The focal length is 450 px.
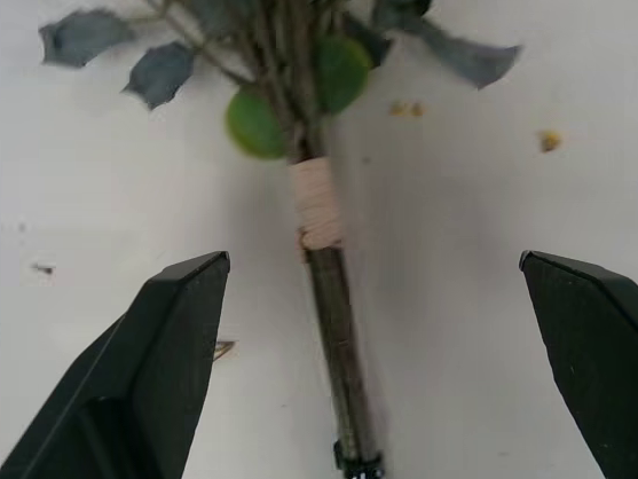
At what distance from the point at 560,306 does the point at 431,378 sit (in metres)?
0.063

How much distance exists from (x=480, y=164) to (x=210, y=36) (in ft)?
0.314

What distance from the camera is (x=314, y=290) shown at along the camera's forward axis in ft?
0.452

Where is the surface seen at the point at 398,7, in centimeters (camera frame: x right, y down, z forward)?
(2.6, -7.7, 14.7)

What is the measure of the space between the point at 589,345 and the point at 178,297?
0.233ft

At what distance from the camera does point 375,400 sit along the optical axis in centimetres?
14.4

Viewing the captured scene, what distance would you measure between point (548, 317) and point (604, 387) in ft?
0.067

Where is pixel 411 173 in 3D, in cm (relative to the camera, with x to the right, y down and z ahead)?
(3.1, -2.2, 15.3)

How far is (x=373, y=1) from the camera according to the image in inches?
5.89

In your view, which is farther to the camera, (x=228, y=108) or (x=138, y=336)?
(x=228, y=108)

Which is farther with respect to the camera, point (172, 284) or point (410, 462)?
point (410, 462)

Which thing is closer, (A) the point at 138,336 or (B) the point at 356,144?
(A) the point at 138,336

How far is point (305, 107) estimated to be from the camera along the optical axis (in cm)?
13.2

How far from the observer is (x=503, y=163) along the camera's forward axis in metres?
0.151

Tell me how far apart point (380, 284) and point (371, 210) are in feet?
0.082

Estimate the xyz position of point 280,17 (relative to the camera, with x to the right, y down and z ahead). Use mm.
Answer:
(-11, -64, 128)

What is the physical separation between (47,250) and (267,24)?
0.104 m

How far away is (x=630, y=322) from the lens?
68 millimetres

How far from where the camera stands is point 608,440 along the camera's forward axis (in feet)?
0.239

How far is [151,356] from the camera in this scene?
0.215 ft

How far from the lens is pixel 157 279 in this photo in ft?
0.263
